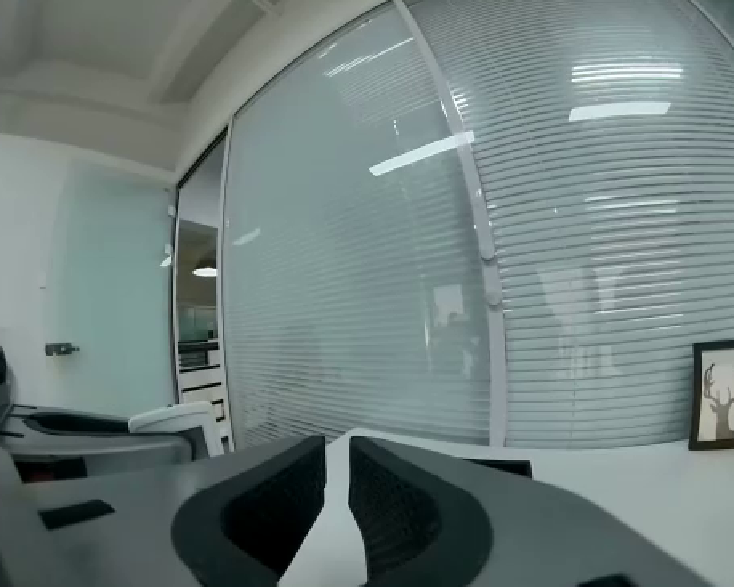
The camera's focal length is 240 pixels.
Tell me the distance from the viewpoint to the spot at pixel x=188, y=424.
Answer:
10.6cm
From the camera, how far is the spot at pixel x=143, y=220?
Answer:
143.5cm
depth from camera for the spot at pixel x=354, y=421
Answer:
65.2cm
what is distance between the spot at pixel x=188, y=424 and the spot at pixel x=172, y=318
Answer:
201.9cm
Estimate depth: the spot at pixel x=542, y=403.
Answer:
43.8cm
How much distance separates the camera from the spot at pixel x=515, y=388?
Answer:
47.2cm
